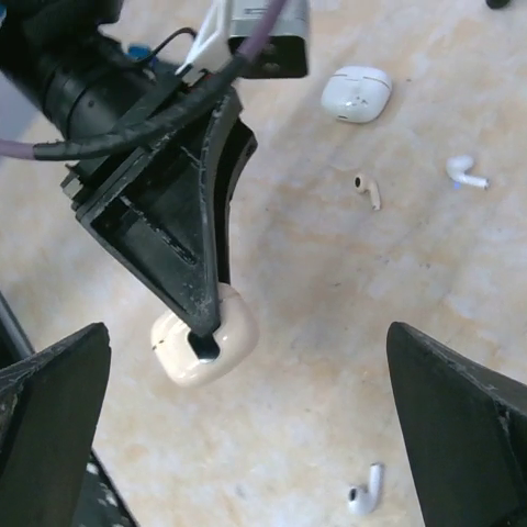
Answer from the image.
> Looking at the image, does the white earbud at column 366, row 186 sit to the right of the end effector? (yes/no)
yes
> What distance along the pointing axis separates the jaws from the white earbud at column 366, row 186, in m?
0.192m along the approach axis.
